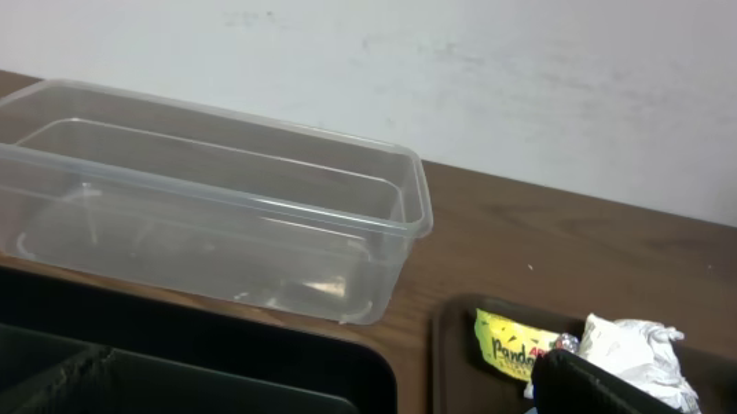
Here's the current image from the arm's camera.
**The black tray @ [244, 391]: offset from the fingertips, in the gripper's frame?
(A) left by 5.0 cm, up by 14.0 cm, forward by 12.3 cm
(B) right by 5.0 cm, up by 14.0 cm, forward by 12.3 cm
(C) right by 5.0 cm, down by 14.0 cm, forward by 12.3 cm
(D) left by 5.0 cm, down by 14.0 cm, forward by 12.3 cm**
D

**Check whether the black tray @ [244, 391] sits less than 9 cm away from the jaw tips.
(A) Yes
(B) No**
B

